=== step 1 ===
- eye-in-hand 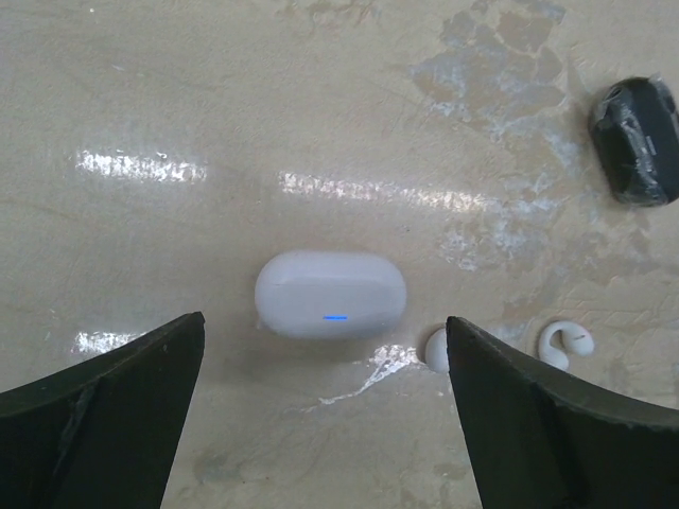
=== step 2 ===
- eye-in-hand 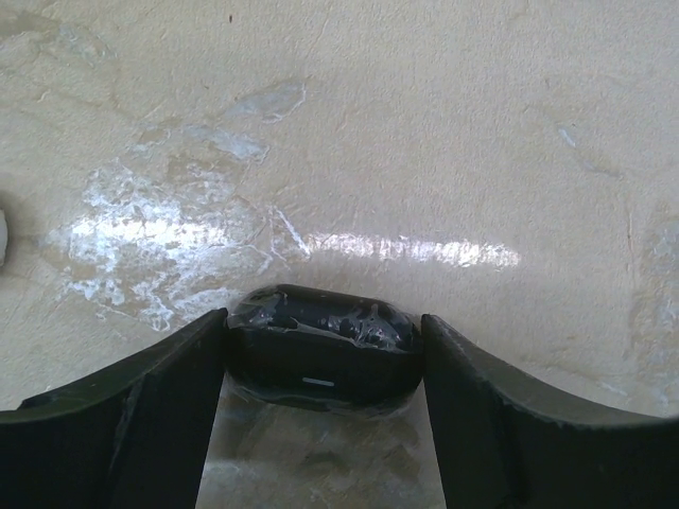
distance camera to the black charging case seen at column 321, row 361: 126 millimeters.
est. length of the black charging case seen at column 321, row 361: 61 millimeters.
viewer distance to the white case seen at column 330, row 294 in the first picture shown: 175 millimeters.
